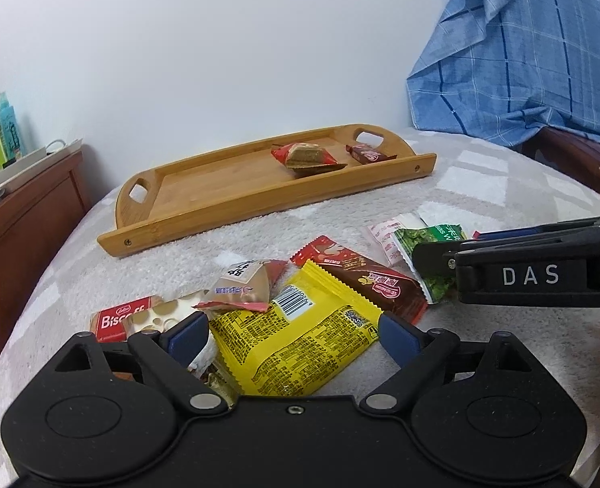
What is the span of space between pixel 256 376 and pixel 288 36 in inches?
26.42

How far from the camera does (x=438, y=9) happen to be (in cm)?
56.1

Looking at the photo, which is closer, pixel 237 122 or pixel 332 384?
pixel 332 384

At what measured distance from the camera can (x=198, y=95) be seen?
57.5 cm

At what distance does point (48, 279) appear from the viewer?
27.6cm

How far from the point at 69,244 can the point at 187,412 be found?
1.437 ft

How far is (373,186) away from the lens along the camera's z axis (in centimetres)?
31.4

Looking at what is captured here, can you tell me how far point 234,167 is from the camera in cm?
42.4

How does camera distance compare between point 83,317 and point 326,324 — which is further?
point 83,317

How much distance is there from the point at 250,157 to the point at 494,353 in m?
0.450

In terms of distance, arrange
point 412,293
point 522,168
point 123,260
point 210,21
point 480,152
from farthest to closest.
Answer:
point 210,21 → point 480,152 → point 522,168 → point 123,260 → point 412,293

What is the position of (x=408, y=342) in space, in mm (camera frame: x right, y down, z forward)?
(41, 37, 105)

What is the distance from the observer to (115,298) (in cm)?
21.7

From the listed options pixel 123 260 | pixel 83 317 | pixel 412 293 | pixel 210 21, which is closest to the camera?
pixel 412 293

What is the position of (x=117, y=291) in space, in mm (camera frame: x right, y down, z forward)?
(-160, 41, 226)

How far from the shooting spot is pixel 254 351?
143 mm

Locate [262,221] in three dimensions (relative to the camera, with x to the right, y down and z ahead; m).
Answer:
(-0.035, -0.022, 0.283)

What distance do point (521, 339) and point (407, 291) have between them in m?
0.086

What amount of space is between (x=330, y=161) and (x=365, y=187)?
0.154ft

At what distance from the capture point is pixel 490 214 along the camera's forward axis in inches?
9.85

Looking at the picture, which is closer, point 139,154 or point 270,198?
point 270,198

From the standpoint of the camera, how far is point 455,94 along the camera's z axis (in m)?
0.642

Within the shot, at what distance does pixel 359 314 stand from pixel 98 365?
0.443ft
